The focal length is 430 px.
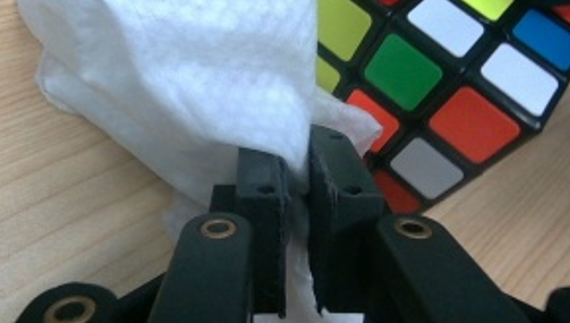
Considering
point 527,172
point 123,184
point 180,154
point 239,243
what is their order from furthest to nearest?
1. point 527,172
2. point 123,184
3. point 180,154
4. point 239,243

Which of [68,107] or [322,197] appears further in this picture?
[68,107]

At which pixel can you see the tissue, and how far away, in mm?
(198,60), 74 mm

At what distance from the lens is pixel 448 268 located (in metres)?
0.062

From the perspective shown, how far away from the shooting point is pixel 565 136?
175 millimetres

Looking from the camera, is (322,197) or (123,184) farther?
(123,184)

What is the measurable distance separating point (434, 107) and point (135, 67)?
69 millimetres

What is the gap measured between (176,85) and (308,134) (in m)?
0.030

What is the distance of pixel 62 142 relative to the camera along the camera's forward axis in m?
0.115

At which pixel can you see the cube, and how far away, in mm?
(425, 79), 102 mm

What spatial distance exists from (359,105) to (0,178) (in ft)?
0.307

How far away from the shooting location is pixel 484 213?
145 mm

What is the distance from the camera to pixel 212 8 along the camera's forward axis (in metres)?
0.072

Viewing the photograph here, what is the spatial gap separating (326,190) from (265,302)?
0.022 m

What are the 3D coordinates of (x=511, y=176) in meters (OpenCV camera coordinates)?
(0.079, 0.005, 0.157)

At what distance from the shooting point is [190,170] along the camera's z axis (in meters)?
0.092

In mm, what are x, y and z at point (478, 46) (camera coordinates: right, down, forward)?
(44, -26, 100)

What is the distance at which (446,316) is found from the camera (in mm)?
54

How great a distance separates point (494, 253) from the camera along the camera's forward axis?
0.138 m
